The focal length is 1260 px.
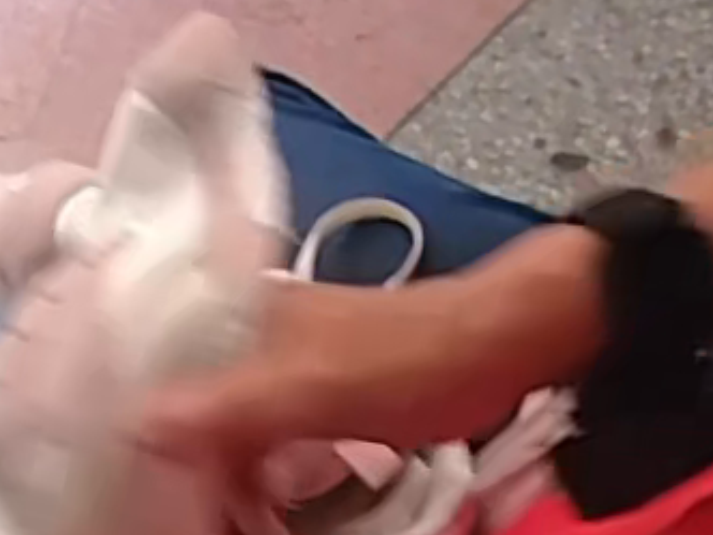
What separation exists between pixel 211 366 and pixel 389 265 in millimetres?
195

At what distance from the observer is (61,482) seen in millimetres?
354

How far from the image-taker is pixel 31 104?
112.9cm

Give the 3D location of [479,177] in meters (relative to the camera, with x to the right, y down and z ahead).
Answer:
(0.104, -0.079, 1.183)

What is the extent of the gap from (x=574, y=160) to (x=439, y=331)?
881 mm

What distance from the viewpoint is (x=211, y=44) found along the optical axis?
43.1 cm

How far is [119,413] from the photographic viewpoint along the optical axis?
14.08 inches

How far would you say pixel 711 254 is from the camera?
0.388 meters

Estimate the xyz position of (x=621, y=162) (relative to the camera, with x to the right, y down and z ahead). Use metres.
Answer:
(0.234, -0.093, 1.236)

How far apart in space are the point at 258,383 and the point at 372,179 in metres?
0.223

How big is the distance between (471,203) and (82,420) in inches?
10.39

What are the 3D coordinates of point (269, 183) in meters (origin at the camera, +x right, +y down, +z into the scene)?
(-0.028, -0.026, 0.398)

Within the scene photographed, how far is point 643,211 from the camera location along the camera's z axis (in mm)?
382

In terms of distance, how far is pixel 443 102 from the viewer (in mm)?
1214

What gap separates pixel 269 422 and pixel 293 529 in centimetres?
17.1

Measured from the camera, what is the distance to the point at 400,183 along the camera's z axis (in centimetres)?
57.3

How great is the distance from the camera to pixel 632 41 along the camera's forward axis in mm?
1311

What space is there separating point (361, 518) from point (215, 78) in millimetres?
197
